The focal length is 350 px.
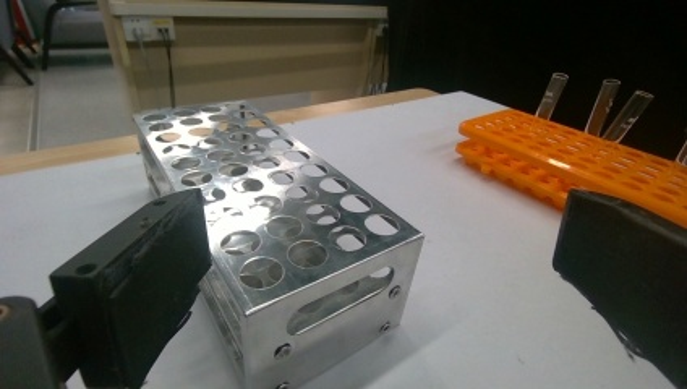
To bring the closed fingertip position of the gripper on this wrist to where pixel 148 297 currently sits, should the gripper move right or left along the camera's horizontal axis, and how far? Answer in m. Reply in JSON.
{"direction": "left", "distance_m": 0.046}

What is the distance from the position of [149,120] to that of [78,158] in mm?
200

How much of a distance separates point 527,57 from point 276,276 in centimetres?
131.9

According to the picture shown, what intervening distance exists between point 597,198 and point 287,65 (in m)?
1.794

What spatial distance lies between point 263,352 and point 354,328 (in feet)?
0.181

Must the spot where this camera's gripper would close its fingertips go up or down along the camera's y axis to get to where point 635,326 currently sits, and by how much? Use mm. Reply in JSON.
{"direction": "down", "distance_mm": 25}

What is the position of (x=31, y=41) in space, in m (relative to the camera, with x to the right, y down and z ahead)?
(-2.749, -1.353, 3.086)

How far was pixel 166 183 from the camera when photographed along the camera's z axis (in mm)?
231

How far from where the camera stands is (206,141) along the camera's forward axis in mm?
261

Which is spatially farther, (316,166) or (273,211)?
(316,166)

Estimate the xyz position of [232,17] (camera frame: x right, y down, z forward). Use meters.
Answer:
(-0.464, -0.746, 1.468)

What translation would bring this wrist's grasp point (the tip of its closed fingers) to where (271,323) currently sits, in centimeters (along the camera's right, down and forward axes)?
(-4.0, 5.3, 3.7)

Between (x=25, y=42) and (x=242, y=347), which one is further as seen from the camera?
(x=25, y=42)

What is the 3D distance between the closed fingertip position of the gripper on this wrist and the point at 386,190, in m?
0.258

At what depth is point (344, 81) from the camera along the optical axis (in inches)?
77.17

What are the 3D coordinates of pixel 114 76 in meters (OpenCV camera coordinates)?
(-1.921, -0.988, 2.929)

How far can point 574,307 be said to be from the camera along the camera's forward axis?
0.821ft

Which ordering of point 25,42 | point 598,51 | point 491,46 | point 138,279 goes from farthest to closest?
1. point 25,42
2. point 491,46
3. point 598,51
4. point 138,279

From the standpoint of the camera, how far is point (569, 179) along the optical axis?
1.096 ft

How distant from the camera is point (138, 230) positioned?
6.8 centimetres

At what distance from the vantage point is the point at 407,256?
7.48 inches

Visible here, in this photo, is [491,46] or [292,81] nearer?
[491,46]

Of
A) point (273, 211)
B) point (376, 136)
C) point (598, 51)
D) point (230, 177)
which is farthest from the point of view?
point (598, 51)

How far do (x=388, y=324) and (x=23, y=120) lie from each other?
273.3 cm

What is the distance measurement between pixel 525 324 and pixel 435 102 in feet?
1.564

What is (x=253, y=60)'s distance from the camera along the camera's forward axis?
161.9cm

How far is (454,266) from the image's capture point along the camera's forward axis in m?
0.277
